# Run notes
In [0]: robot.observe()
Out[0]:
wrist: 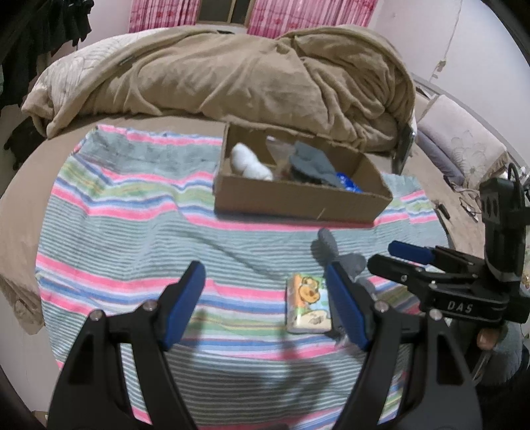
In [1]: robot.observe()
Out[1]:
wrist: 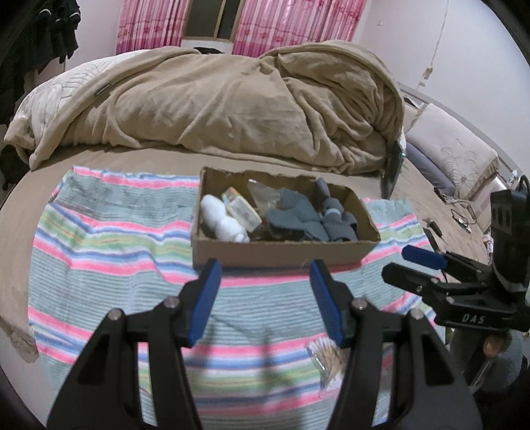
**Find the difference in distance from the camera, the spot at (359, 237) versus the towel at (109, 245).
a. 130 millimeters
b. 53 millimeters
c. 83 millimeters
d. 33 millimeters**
c

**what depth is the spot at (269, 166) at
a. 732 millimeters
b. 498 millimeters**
b

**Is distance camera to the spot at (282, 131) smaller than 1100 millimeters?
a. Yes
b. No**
a

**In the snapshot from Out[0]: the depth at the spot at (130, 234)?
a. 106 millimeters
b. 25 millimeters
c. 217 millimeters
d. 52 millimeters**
c

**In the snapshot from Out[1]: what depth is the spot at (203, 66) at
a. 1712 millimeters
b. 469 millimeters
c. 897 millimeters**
b

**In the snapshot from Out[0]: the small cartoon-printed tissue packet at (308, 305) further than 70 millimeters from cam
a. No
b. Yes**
b

